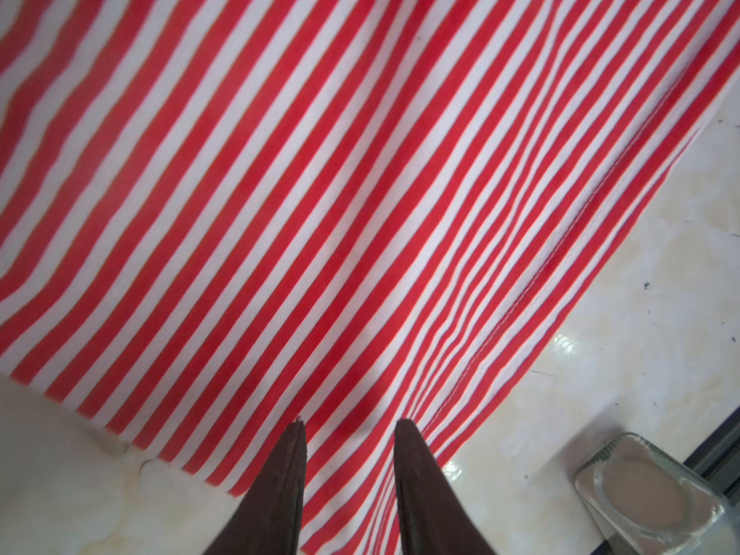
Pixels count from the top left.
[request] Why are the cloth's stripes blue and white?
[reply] The cloth's stripes are actually red and white.
[request] Checking: how far is the striped cloth at (x=283, y=192) from my camera right now? Measure in centimetres.
[reply] 9.5 cm
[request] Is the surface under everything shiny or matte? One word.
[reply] Shiny
[request] which one closer to camera, point (x=613, y=337) or point (x=593, y=127)?
[reply] point (x=593, y=127)
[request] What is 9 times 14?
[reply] 9 times 14 is 126.
[request] Which object, point (x=230, y=245) or point (x=589, y=369), has more distance to the camera?
[reply] point (x=589, y=369)
[request] i need the depth for point (x=700, y=345)
Measure in centimetres.
[reply] 18.1 cm
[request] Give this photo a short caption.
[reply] Gripper above a striped cloth
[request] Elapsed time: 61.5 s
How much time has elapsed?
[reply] 61.5 seconds
